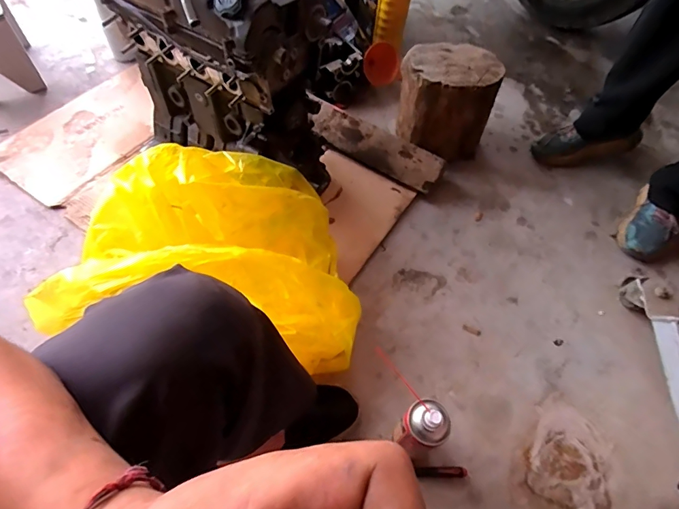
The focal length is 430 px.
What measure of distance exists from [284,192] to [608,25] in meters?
1.370

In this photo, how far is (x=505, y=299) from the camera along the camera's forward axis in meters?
0.896

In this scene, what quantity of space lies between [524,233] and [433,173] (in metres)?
0.256

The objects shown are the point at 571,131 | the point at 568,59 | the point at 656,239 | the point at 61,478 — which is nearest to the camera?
the point at 61,478

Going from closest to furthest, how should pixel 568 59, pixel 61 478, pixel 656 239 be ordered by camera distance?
pixel 61 478
pixel 656 239
pixel 568 59

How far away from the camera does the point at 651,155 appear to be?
3.879 ft

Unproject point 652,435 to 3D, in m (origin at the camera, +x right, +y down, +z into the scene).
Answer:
(0.561, 0.324, 0.765)

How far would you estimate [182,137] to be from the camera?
972 millimetres

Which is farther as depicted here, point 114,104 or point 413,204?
point 114,104

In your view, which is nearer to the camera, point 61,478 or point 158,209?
point 61,478

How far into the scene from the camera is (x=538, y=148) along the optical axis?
111.8 centimetres

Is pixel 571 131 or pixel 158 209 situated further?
pixel 571 131

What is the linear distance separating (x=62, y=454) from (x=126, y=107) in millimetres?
1241

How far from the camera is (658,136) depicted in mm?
1225

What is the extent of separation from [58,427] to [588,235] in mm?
1098

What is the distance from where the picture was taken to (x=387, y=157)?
3.424 ft

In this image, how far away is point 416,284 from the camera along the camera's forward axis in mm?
905

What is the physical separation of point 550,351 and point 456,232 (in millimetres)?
318

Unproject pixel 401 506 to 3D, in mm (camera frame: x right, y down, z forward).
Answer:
(17, 69, 117)

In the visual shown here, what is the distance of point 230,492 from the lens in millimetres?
128

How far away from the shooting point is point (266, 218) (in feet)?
2.535

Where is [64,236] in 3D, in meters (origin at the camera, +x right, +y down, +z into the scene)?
(-0.604, -0.040, 0.935)

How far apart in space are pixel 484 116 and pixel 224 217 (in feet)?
2.163
